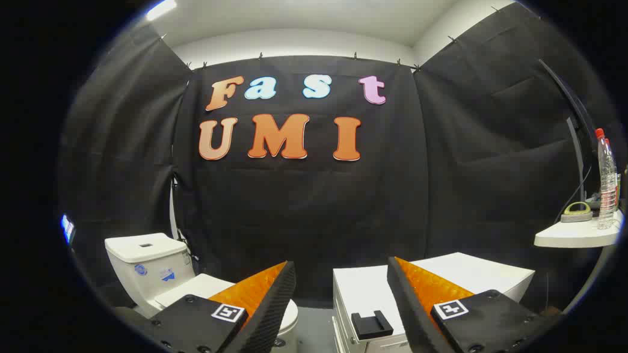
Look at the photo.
1. Give the pixel coordinates of a white cabinet.
(481, 275)
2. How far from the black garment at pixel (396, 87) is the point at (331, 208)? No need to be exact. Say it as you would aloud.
Black garment not found.
